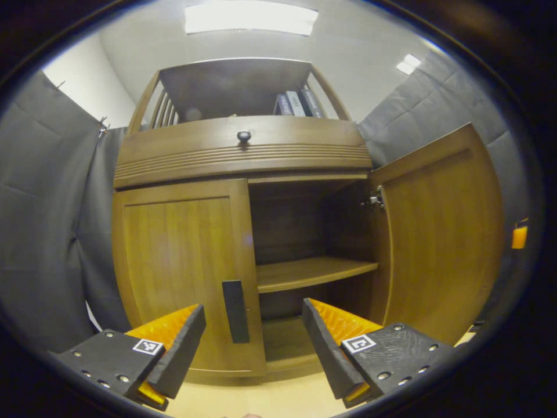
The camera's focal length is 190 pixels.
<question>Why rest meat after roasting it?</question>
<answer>Resting helps the meat keep more of its juices when it is cut.</answer>
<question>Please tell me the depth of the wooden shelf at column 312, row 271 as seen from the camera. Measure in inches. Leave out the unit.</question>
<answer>14.9</answer>
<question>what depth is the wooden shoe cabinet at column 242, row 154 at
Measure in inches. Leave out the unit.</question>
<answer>12.8</answer>
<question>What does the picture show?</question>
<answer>A gripper's two jaws face a wooden cabinet with one door open, surrounded by dark grey curtains.</answer>
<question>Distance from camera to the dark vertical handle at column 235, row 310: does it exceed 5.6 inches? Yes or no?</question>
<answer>Yes.</answer>
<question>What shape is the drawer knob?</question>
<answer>The drawer knob is rounded.</answer>
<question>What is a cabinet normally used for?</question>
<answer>Storing things.</answer>
